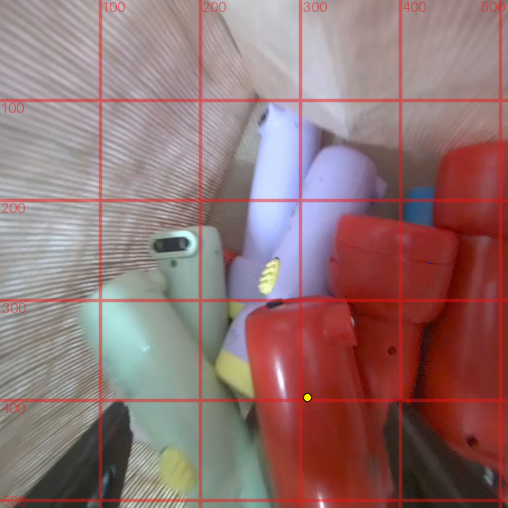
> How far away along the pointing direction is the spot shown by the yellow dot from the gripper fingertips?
roughly 8 millimeters
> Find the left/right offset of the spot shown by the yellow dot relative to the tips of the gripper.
right by 14 millimeters
